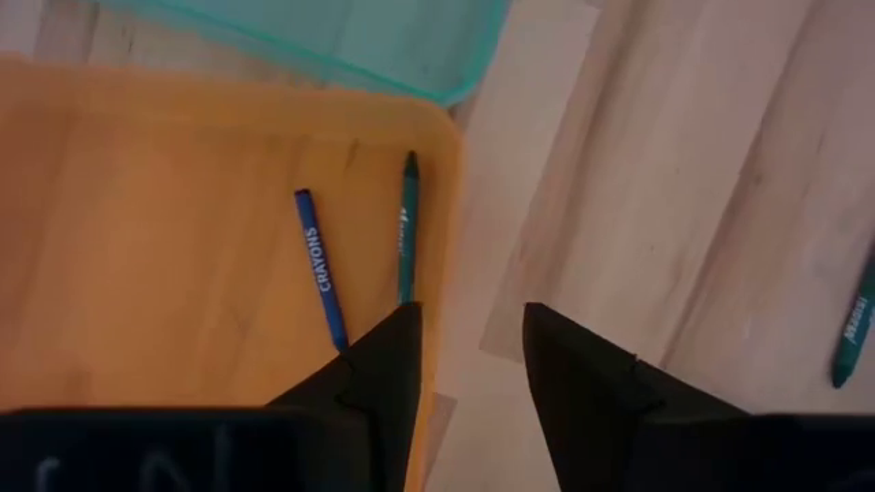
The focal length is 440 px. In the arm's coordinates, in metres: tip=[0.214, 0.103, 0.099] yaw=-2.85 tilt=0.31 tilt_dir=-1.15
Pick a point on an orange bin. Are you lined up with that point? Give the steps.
Orange bin: pixel (162, 308)
Spot straight below the gripper: (471, 278)
Offset right in the picture: about -0.155 m
Offset up in the picture: about -0.014 m
Picture right, in the arm's axes = (cos(yaw), sin(yaw)) = (cos(-2.85), sin(-2.85)) = (-0.958, -0.287)
Picture up, in the arm's axes = (-sin(yaw), cos(yaw)) = (0.287, -0.958)
Move = offset right * picture right + offset up * picture up = -0.155 * (-0.958, -0.287) + (-0.014) * (0.287, -0.958) = (0.144, 0.058) m
New position = tip + move = (0.214, 0.103) + (0.144, 0.058) = (0.358, 0.161) m
Distance to move = sqrt(0.144^2 + 0.058^2) = 0.155 m
Lined up (within 0.02 m)? 0.155 >= 0.02, so no
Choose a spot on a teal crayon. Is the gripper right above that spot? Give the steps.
Teal crayon: pixel (408, 217)
Spot straight below the gripper: (471, 278)
Offset right in the picture: about -0.031 m
Offset up in the picture: about 0.030 m
Picture right, in the arm's axes = (cos(yaw), sin(yaw)) = (cos(-2.85), sin(-2.85)) = (-0.958, -0.287)
Picture up, in the arm's axes = (-sin(yaw), cos(yaw)) = (0.287, -0.958)
Move = offset right * picture right + offset up * picture up = -0.031 * (-0.958, -0.287) + 0.030 * (0.287, -0.958) = (0.038, -0.020) m
New position = tip + move = (0.214, 0.103) + (0.038, -0.020) = (0.252, 0.083) m
Distance to move = sqrt(0.038^2 + (-0.020)^2) = 0.043 m
Lined up (within 0.02 m)? 0.043 >= 0.02, so no
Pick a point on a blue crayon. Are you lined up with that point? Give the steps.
Blue crayon: pixel (302, 196)
Spot straight below the gripper: (471, 278)
Offset right in the picture: about -0.081 m
Offset up in the picture: about 0.041 m
Picture right, in the arm's axes = (cos(yaw), sin(yaw)) = (cos(-2.85), sin(-2.85)) = (-0.958, -0.287)
Picture up, in the arm's axes = (-sin(yaw), cos(yaw)) = (0.287, -0.958)
Move = offset right * picture right + offset up * picture up = -0.081 * (-0.958, -0.287) + 0.041 * (0.287, -0.958) = (0.089, -0.016) m
New position = tip + move = (0.214, 0.103) + (0.089, -0.016) = (0.303, 0.087) m
Distance to move = sqrt(0.089^2 + (-0.016)^2) = 0.090 m
Lined up (within 0.02 m)? 0.090 >= 0.02, so no
